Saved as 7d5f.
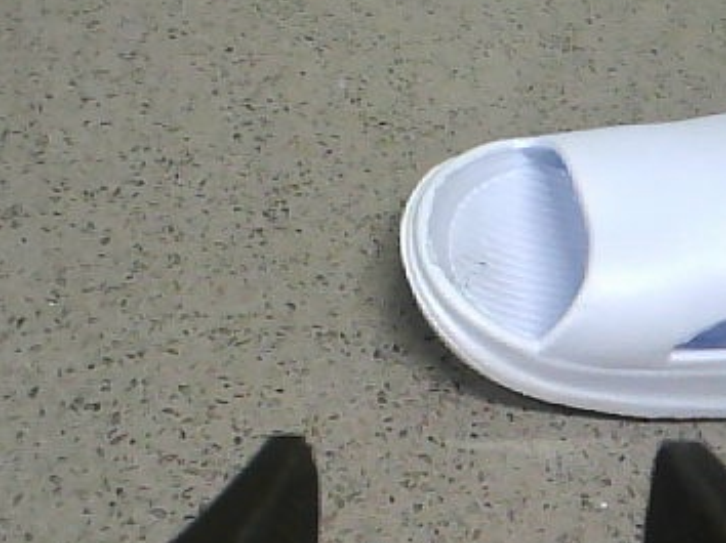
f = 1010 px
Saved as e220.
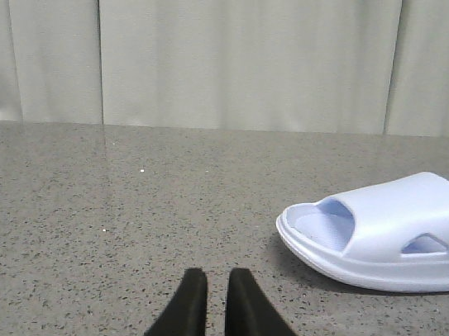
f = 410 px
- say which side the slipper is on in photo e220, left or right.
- Right
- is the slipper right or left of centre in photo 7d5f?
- Right
